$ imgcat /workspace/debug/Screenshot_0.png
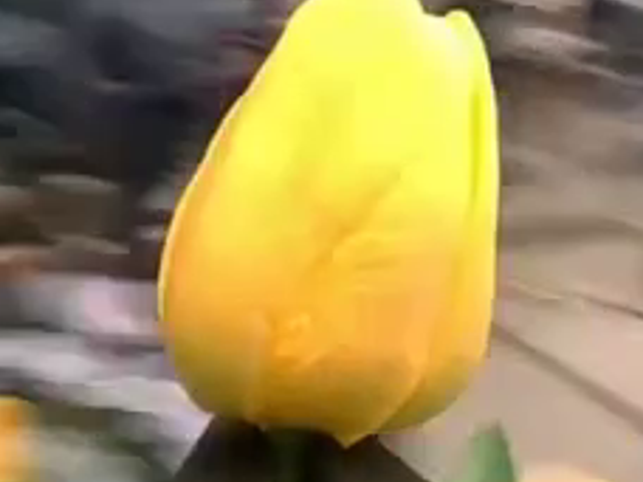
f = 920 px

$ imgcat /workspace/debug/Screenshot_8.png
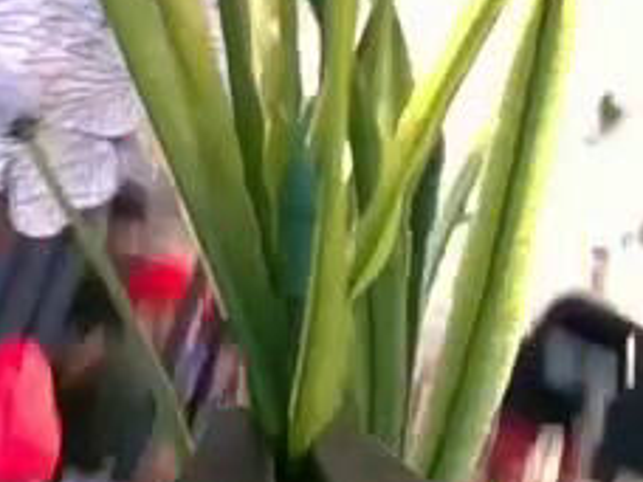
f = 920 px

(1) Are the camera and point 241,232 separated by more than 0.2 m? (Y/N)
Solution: N.
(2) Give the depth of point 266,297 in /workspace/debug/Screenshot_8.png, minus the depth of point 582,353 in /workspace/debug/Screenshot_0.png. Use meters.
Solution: -3.34 m.
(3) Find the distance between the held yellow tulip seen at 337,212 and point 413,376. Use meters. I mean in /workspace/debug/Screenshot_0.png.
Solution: Approx. 0.02 m.
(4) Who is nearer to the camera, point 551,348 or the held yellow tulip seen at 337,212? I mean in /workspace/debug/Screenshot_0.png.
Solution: The held yellow tulip seen at 337,212.
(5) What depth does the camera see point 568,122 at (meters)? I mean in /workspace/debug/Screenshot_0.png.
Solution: Approx. 3.98 m.
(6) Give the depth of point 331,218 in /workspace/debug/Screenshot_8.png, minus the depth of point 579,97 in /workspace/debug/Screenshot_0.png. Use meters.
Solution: -3.85 m.
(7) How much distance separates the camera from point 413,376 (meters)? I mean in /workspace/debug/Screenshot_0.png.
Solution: Approx. 0.10 m.
